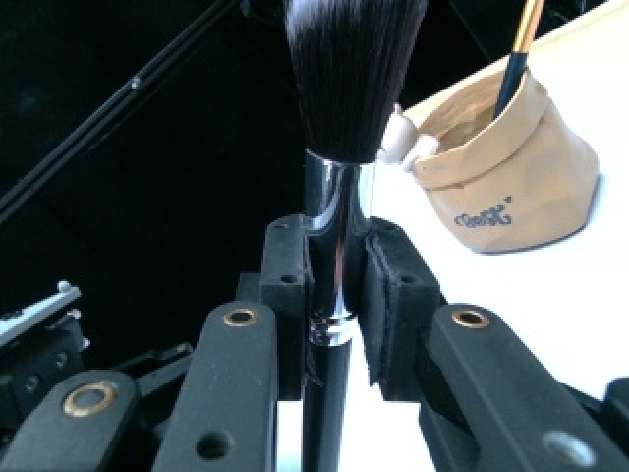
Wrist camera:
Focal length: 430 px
Say the depth of the brush located at 341,197. Answer in cm. A rough figure will do.
9
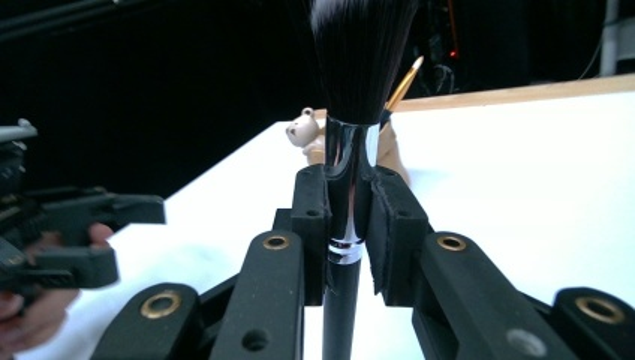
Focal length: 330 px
Say the depth of the ferrule located at 345,197. Answer in cm. A rough figure will do.
9
